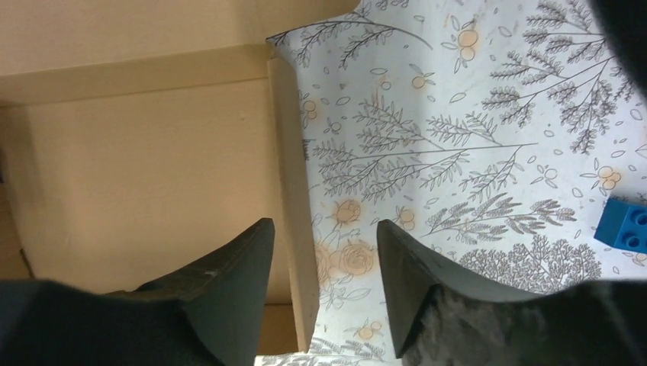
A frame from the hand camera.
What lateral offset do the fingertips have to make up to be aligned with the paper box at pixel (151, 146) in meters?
0.135 meters left
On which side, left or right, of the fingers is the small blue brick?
right
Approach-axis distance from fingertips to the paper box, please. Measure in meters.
around 0.105 meters
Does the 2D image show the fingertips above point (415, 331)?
yes
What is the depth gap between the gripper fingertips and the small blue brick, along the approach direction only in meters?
around 0.037 meters
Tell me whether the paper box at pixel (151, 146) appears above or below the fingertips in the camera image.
above
